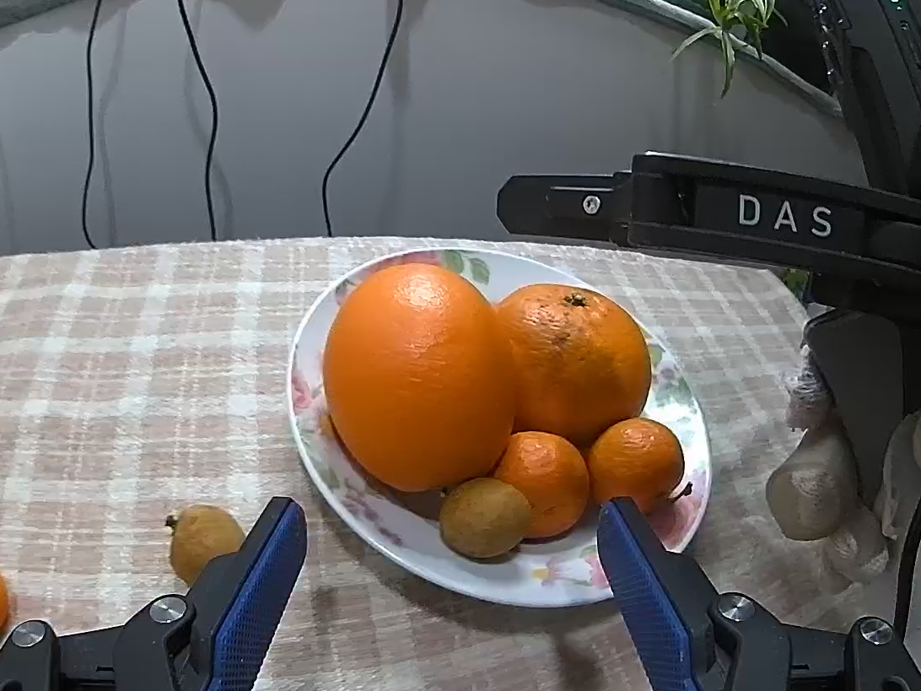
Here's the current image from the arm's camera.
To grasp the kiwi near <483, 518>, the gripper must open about 28 mm.
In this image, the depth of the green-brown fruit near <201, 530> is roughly 142 mm.
